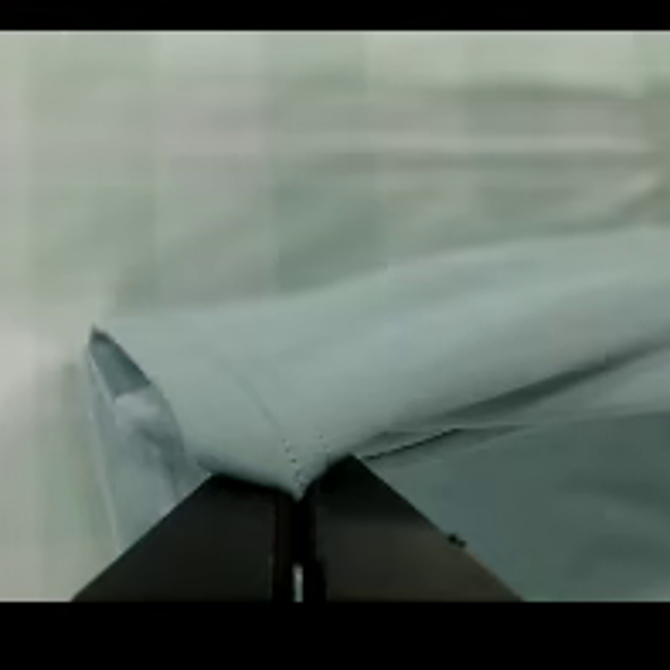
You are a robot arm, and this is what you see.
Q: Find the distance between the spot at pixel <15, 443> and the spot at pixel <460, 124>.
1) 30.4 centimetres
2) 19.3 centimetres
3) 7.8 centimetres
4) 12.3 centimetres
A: 2) 19.3 centimetres
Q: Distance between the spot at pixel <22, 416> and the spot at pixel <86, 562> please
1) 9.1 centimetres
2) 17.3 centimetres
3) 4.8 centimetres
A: 3) 4.8 centimetres
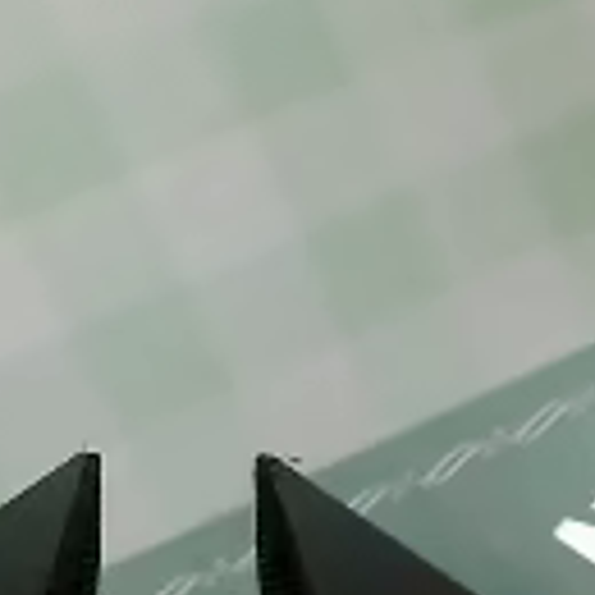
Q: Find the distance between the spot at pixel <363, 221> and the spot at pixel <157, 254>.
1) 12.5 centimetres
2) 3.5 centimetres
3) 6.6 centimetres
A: 3) 6.6 centimetres
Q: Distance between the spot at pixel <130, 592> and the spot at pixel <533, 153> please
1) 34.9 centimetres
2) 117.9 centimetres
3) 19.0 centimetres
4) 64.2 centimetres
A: 3) 19.0 centimetres
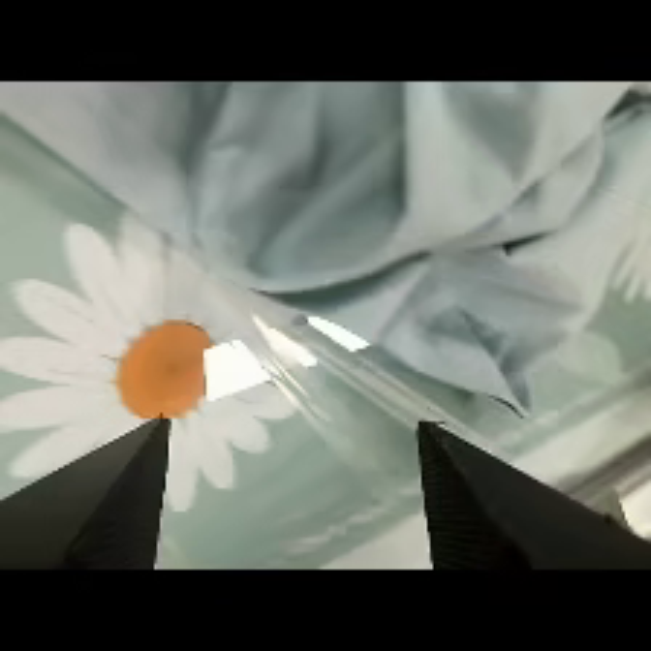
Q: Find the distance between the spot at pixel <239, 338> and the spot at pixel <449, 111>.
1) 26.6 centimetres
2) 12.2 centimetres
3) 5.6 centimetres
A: 2) 12.2 centimetres
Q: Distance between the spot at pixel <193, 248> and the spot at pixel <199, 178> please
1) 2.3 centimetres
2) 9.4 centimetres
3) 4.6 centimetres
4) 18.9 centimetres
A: 1) 2.3 centimetres
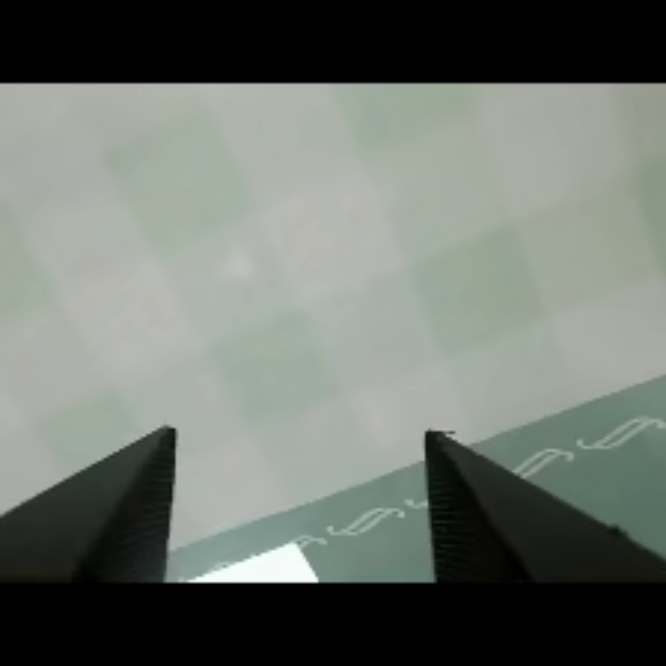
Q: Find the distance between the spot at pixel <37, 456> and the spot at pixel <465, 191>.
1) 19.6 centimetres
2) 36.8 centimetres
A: 1) 19.6 centimetres
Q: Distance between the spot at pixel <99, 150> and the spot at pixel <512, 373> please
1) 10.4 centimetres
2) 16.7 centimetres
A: 2) 16.7 centimetres
